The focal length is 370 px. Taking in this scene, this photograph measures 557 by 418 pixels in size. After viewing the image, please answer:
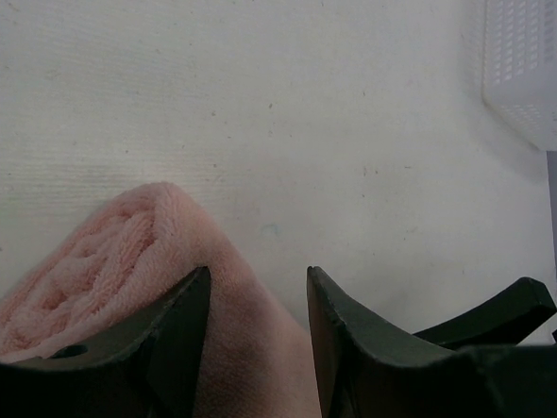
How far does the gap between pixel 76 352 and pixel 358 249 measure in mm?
240

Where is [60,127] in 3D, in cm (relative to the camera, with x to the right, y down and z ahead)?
(-9.9, -3.7, 16.7)

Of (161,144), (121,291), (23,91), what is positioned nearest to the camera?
(121,291)

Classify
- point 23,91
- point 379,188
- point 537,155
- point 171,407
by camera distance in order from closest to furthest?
1. point 171,407
2. point 23,91
3. point 379,188
4. point 537,155

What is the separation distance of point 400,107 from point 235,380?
28.2cm

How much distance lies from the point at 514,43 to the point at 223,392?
0.475 metres

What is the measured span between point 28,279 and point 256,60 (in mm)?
177

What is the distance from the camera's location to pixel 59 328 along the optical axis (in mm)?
135

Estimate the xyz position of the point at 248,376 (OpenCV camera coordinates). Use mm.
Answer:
(-12, 68, 148)

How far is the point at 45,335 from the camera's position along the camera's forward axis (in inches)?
5.37

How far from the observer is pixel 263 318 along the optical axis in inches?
6.26

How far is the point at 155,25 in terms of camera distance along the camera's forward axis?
198 mm

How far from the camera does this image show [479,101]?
17.35 inches

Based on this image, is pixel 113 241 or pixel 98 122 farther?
pixel 98 122

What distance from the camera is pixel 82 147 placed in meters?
0.172

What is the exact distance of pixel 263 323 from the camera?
0.518ft

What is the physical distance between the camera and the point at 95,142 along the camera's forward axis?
176 mm

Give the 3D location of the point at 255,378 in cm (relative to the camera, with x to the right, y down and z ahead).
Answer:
(-0.9, 6.9, 14.9)

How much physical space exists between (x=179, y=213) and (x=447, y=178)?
12.70 inches

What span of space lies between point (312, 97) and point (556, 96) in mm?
287

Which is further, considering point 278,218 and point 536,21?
point 536,21

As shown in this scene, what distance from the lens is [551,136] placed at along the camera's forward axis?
0.475 metres

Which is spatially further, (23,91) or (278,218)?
(278,218)
